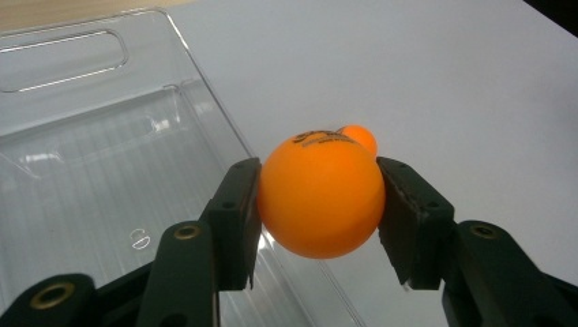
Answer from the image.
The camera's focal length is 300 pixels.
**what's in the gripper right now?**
An orange ball

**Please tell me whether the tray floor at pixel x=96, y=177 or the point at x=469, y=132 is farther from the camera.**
The point at x=469, y=132

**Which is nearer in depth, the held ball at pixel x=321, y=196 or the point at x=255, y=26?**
The held ball at pixel x=321, y=196

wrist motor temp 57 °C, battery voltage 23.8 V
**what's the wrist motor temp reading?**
57 °C

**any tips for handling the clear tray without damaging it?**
Lift it gently by the rim and avoid squeezing the sides hard, since clear plastic can crack or scratch.

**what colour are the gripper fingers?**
The gripper fingers are black.

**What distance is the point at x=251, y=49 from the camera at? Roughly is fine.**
Approx. 31 cm

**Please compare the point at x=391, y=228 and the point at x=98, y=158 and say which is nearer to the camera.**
The point at x=391, y=228

